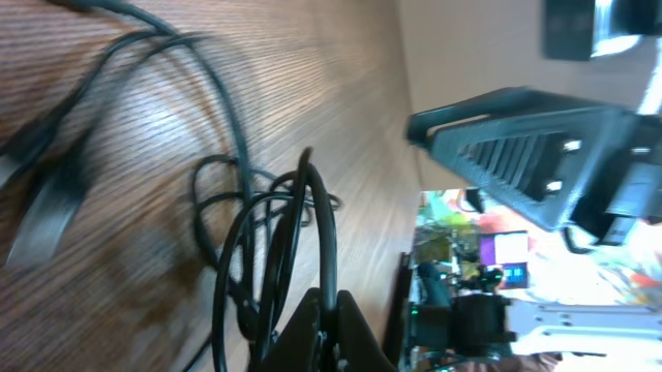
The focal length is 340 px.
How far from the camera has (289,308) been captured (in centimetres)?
24.4

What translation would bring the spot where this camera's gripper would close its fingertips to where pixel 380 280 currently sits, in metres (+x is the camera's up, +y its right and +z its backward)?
(-0.101, 0.071, -0.389)

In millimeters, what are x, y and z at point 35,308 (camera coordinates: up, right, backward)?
(-38, -92, -103)

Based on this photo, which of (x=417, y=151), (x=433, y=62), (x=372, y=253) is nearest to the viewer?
(x=372, y=253)

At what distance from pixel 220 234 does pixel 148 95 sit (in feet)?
0.256

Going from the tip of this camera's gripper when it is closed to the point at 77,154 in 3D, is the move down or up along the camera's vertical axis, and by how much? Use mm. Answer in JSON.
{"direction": "up", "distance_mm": 45}

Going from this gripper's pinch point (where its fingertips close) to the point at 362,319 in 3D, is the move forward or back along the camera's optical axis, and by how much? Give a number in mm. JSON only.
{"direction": "back", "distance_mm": 22}

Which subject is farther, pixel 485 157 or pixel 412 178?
pixel 412 178

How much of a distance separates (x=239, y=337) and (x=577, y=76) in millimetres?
877

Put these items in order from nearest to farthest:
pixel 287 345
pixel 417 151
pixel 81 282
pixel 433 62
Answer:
pixel 287 345 → pixel 81 282 → pixel 433 62 → pixel 417 151

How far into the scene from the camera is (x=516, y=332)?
0.440 m

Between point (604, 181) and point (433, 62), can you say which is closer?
point (604, 181)

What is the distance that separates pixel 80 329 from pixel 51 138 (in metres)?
0.066

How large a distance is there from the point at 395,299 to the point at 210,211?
454mm

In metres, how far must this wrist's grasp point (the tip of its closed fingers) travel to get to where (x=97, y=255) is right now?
0.089

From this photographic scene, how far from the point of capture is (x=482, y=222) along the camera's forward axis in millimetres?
2545

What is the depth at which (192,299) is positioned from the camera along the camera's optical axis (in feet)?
0.530

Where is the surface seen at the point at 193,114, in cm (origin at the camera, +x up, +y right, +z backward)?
(3.7, -7.0, -17.0)

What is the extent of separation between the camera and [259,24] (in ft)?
0.760

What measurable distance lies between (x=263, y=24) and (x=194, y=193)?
0.458 ft

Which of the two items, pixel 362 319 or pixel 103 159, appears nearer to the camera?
pixel 362 319

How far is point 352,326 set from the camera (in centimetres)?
6.9

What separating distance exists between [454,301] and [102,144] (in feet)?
1.666

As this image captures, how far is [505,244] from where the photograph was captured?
2.418 meters

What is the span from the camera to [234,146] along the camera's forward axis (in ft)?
0.651

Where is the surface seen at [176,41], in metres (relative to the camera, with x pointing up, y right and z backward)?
(0.071, -0.076, -0.163)

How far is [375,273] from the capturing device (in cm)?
46.3
